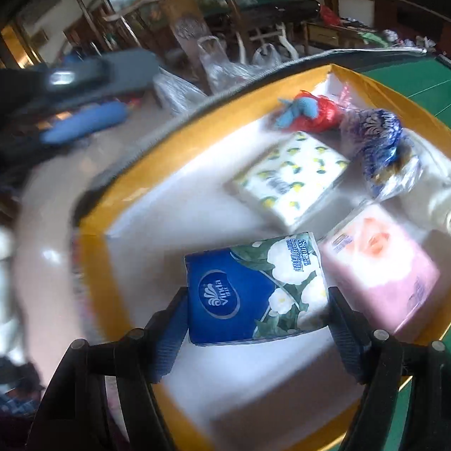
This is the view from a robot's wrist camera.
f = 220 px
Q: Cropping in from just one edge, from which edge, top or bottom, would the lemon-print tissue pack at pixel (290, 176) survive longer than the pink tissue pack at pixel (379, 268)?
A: bottom
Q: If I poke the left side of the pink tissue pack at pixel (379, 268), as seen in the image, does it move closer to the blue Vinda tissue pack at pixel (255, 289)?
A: no
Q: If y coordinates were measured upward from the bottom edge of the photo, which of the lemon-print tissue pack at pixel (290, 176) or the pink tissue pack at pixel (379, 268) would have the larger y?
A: the lemon-print tissue pack
